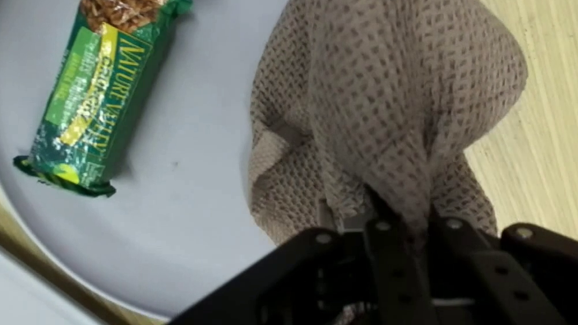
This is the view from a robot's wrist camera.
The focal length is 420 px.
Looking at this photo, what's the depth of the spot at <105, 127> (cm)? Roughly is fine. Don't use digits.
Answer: twenty-three centimetres
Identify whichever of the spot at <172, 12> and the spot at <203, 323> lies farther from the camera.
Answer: the spot at <172, 12>
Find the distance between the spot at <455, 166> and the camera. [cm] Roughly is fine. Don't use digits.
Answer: sixteen centimetres
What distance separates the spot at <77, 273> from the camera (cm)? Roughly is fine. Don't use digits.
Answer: twenty-six centimetres
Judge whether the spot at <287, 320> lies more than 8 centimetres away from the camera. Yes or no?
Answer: yes
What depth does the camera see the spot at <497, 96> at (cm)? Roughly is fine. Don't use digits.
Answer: fifteen centimetres
